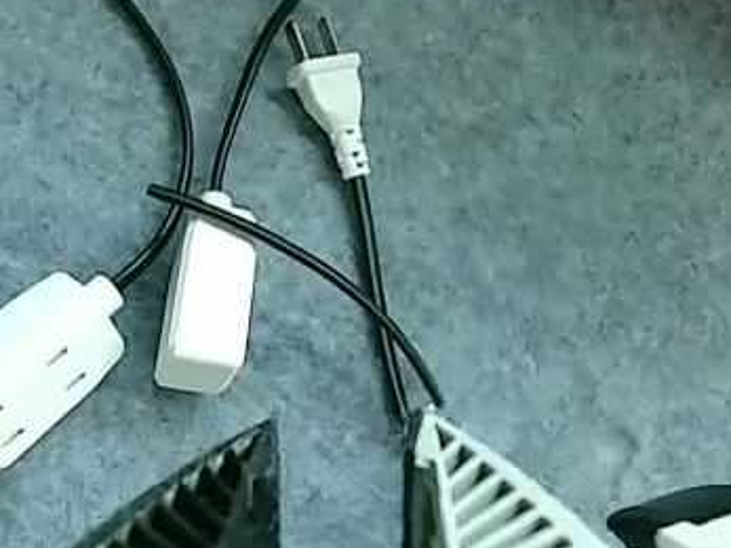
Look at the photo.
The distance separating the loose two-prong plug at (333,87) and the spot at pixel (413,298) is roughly 0.072 m.
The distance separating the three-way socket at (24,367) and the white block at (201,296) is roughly 0.049 m.
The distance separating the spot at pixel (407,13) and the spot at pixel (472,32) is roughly 0.024 m.
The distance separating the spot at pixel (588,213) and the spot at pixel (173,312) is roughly 0.153 m.
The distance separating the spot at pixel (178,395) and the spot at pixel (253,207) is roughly 0.063 m.
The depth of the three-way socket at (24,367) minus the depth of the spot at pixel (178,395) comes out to -0.037 m.
